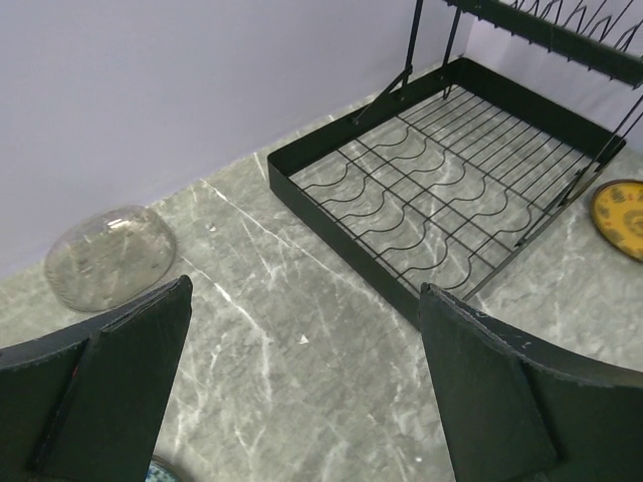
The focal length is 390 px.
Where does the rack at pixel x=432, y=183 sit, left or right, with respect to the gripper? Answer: Right, as far as I can tell.
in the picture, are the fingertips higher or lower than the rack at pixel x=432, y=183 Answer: In the picture, the fingertips appear lower than the rack at pixel x=432, y=183.
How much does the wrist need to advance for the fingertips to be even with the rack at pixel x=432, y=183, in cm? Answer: Looks like 33.1 centimeters.
